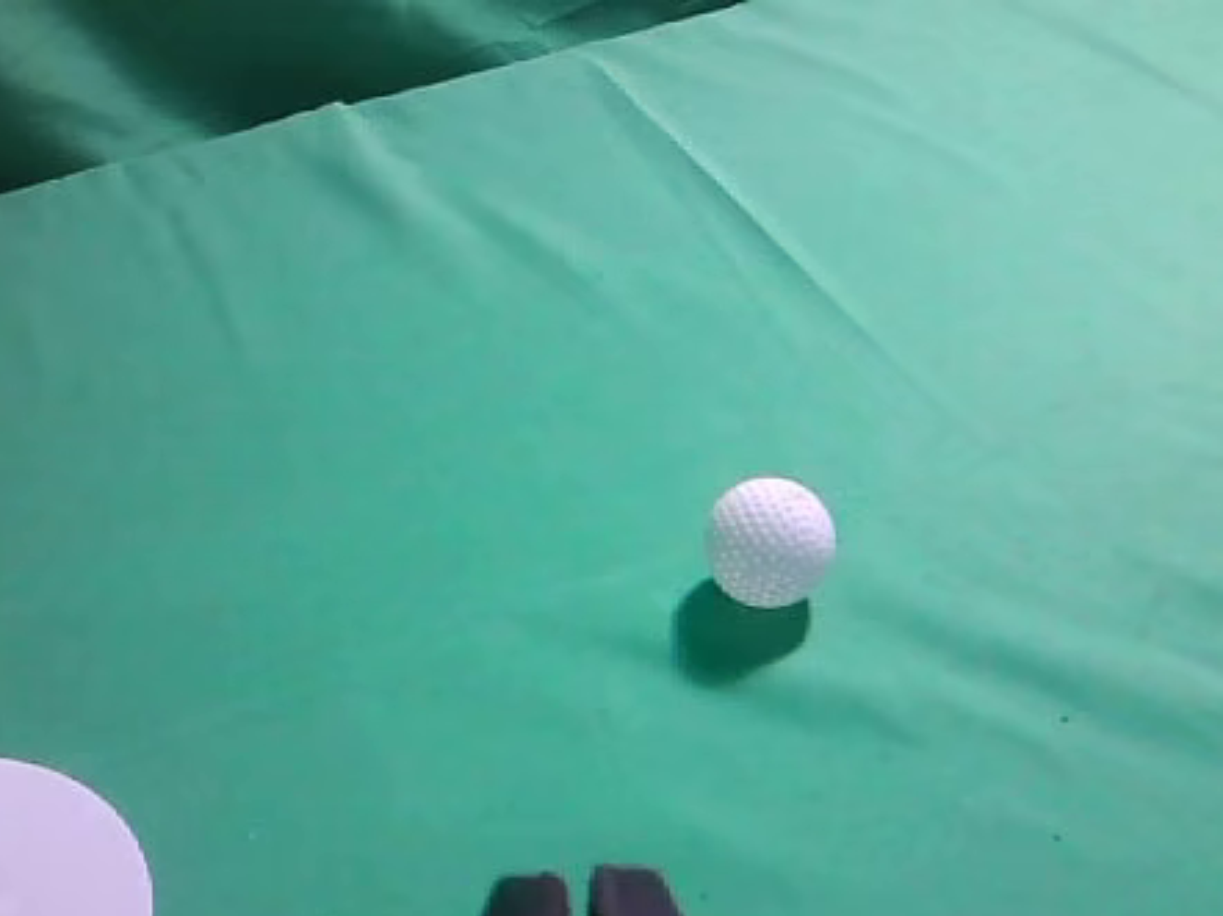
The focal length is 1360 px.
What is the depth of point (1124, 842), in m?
0.364
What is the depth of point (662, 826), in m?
0.377
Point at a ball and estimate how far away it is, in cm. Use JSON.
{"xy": [770, 538], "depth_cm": 40.2}
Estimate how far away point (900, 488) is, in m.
0.464
